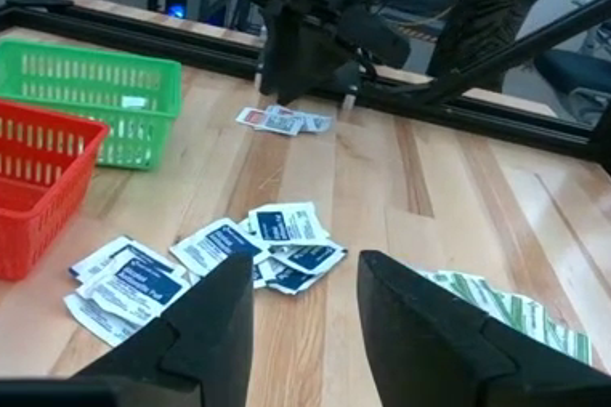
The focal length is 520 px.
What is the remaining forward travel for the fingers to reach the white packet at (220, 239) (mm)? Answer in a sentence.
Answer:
The remaining forward travel before the fingers are even with the white packet at (220, 239) is 218 millimeters.
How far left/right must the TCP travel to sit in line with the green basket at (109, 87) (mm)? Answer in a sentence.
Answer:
The lateral shift required before the jaws line up with the green basket is 148 millimeters to the left.
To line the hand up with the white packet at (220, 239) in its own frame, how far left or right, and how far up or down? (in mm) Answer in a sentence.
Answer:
The in-plane displacement from the gripper axis to the white packet at (220, 239) amounts to 38 millimeters to the left and 96 millimeters down.
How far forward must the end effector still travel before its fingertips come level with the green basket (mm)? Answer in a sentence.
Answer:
Along the gripper's pointing direction, the green basket lies ahead of the fingertips by 374 millimeters.
